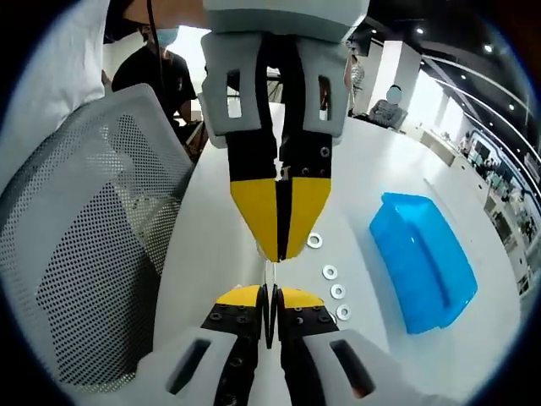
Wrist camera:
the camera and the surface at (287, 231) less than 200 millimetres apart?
Yes.
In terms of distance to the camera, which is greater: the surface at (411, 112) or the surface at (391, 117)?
The surface at (411, 112).
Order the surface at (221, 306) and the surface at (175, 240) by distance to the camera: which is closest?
The surface at (221, 306).
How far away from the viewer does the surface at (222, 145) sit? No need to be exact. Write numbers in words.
Seventy-six millimetres.
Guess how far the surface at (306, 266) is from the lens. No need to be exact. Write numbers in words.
One hundred sixty-two millimetres.
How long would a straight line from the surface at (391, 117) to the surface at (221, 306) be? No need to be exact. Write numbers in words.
Two thousand five hundred forty-seven millimetres.
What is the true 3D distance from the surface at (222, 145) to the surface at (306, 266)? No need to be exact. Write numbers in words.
One hundred thirty-three millimetres.
